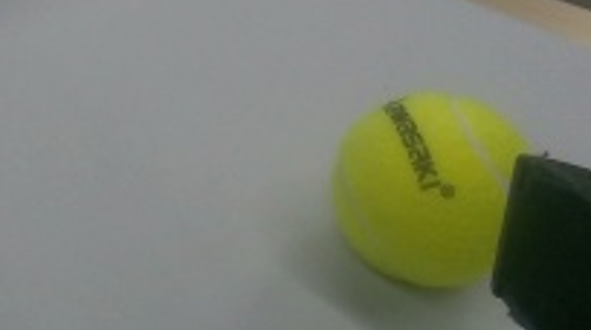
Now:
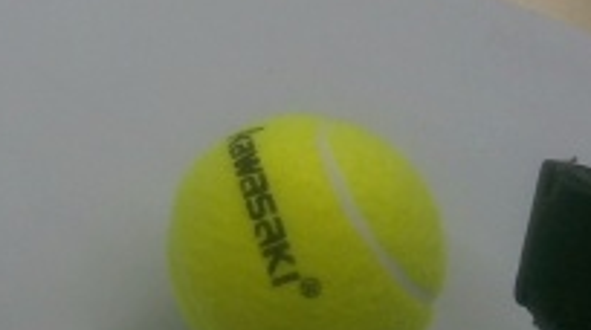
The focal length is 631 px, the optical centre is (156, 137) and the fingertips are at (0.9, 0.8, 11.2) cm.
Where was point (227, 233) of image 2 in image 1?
[388, 157]
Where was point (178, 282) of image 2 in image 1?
[344, 200]
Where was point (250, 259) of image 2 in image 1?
[405, 173]
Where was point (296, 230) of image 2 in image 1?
[438, 153]
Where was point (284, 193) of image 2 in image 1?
[429, 131]
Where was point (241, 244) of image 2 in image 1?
[399, 164]
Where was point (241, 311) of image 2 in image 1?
[397, 209]
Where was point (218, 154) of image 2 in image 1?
[375, 113]
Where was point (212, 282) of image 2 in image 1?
[376, 192]
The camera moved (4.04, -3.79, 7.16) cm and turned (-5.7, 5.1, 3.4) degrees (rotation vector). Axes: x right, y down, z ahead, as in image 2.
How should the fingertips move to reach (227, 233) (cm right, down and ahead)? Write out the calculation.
In image 1: (388, 157)
Lens distortion: small
Corrected for the turn = (388, 157) rotated by (5.7, -5.1, -3.4) degrees = (326, 83)
Disparity in y = 83 − 233 = -150 px
Pixels from centre = 83 − 137 = -54 px
Depth = (focal length × move down − pixels from centre × move ahead) / disparity = (631 × (-3.79) − (-54) × 7.16) / (-150) = (-2391.49 − (-386.64)) / (-150) = -2004.85 / (-150) = 13.4 cm
Right of the camera = (x − centre x) × depth / focal length = (227 − 156) × 13.4 / 631 = 1.5 cm
Down from the camera = (y − centre y) × depth / focal length = (233 − 137) × 13.4 / 631 = 2.0 cm
Offset = (right, down, depth) − fingertips = (1.5, 2.0, 13.4) − (0.9, 0.8, 11.2) = (0.6, 1.2, 2.2) cm
Between the fingers? no
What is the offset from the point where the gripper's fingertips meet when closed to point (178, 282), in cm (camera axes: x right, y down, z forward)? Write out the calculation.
In image 1: (344, 200)
Lens distortion: small
Corrected for the turn = (344, 200) rotated by (5.7, -5.1, -3.4) degrees = (285, 127)
Disparity in y = 127 − 282 = -155 px
Pixels from centre = 127 − 137 = -10 px
Depth = (focal length × move down − pixels from centre × move ahead) / disparity = (631 × (-3.79) − (-10) × 7.16) / (-155) = (-2391.49 − (-71.6)) / (-155) = -2319.89 / (-155) = 15.0 cm
Right of the camera = (x − centre x) × depth / focal length = (178 − 156) × 15.0 / 631 = 0.5 cm
Down from the camera = (y − centre y) × depth / focal length = (282 − 137) × 15.0 / 631 = 3.4 cm
Offset = (right, down, depth) − fingertips = (0.5, 3.4, 15.0) − (0.9, 0.8, 11.2) = (-0.4, 2.6, 3.8) cm
Between the fingers? no
